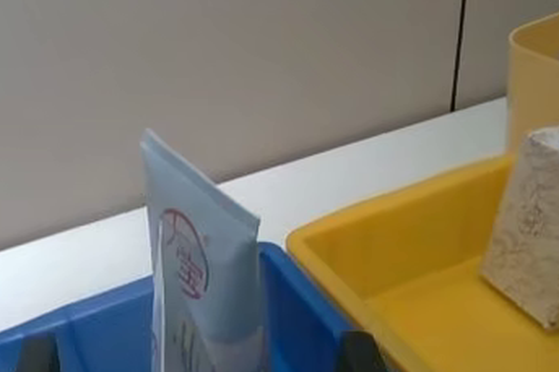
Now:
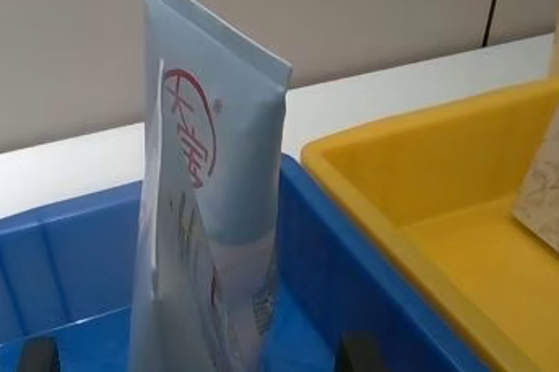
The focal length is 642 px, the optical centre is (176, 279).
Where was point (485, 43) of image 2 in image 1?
[453, 107]
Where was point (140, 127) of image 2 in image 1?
[145, 212]
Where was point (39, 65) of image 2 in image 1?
[52, 167]
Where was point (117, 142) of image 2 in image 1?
[125, 227]
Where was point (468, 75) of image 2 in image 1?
[439, 140]
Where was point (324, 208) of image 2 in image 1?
[308, 292]
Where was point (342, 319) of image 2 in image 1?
out of view
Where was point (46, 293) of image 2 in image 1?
out of view
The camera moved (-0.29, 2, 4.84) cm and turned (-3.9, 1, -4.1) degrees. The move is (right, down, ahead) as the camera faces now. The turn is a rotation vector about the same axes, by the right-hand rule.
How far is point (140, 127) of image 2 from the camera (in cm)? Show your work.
In image 1: (145, 212)
Lens distortion: small
Corrected for the turn = (145, 212) rotated by (3.9, -1, 4.1) degrees = (140, 165)
Parallax in y = 165 - 127 = 38 px
Pixels from centre = 165 - 279 = -114 px
Depth = (focal length · move down - pixels from centre · move ahead) / parallax = (642 · 2 - (-114) · 4.84) / 38 = (1284 - (-551.76)) / 38 = 1835.76 / 38 = 48.3 cm
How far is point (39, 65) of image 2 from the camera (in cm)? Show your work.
In image 1: (52, 167)
Lens distortion: small
Corrected for the turn = (52, 167) rotated by (3.9, -1, 4.1) degrees = (48, 112)
Parallax in y = 112 - 65 = 47 px
Pixels from centre = 112 - 279 = -167 px
Depth = (focal length · move down - pixels from centre · move ahead) / parallax = (642 · 2 - (-167) · 4.84) / 47 = (1284 - (-808.28)) / 47 = 2092.28 / 47 = 44.5 cm
